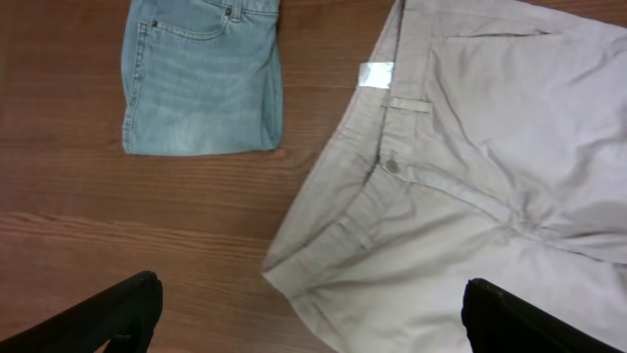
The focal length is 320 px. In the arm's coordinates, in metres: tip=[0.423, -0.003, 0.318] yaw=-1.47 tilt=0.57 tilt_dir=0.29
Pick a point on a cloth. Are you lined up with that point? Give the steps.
Cloth: at (464, 187)
Going straight down, the gripper lands at: (342, 228)
Error right in the image ≈ 0.154 m
Error up in the image ≈ 0.054 m
Image right, in the arm's axes = (cos(yaw), sin(yaw)) = (cos(-1.47), sin(-1.47)) = (0.101, -0.995)
Image up, in the arm's axes = (-sin(yaw), cos(yaw)) = (0.995, 0.101)
Move = error right × image right + error up × image up = 0.154 × (0.101, -0.995) + 0.054 × (0.995, 0.101) = (0.069, -0.148) m
Target = tip + move = (0.423, -0.003) + (0.069, -0.148) = (0.492, -0.151) m
Distance to move = √(0.069² + (-0.148)²) = 0.163 m
Lined up (within 0.02 m)? 0.163 ≥ 0.02, so no
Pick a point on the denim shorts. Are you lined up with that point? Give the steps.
Denim shorts: at (203, 88)
Going straight down, the gripper lands at: (342, 228)
Error right in the image ≈ -0.189 m
Error up in the image ≈ 0.186 m
Image right, in the arm's axes = (cos(yaw), sin(yaw)) = (cos(-1.47), sin(-1.47)) = (0.101, -0.995)
Image up, in the arm's axes = (-sin(yaw), cos(yaw)) = (0.995, 0.101)
Move = error right × image right + error up × image up = -0.189 × (0.101, -0.995) + 0.186 × (0.995, 0.101) = (0.166, 0.207) m
Target = tip + move = (0.423, -0.003) + (0.166, 0.207) = (0.589, 0.204) m
Distance to move = √(0.166² + 0.207²) = 0.265 m
Lined up (within 0.02 m)? 0.265 ≥ 0.02, so no
